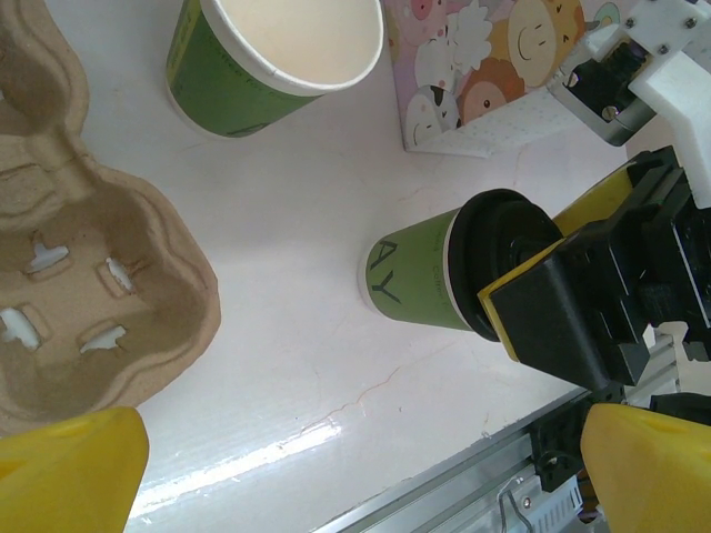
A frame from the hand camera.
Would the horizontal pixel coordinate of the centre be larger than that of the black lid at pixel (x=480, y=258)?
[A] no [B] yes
A
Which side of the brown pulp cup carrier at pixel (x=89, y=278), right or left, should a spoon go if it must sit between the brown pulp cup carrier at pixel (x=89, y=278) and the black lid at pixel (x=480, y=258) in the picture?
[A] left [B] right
B
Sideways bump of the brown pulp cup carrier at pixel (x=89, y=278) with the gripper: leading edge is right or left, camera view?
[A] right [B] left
B
